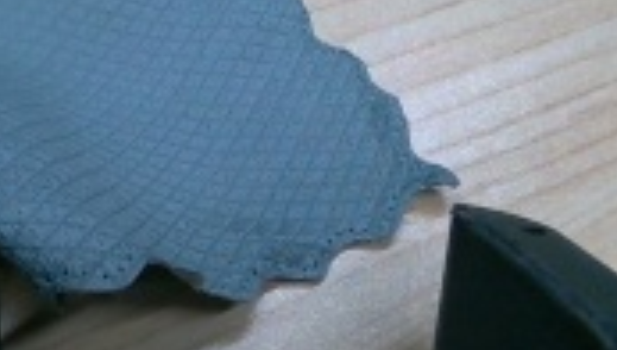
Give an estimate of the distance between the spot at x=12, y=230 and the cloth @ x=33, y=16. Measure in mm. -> 41
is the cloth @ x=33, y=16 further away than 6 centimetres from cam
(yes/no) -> Yes
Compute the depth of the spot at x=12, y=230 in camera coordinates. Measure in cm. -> 8.5
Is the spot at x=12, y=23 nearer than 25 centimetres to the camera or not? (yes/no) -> Yes
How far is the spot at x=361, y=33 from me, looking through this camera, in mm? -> 141
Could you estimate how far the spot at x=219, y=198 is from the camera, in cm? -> 9.9
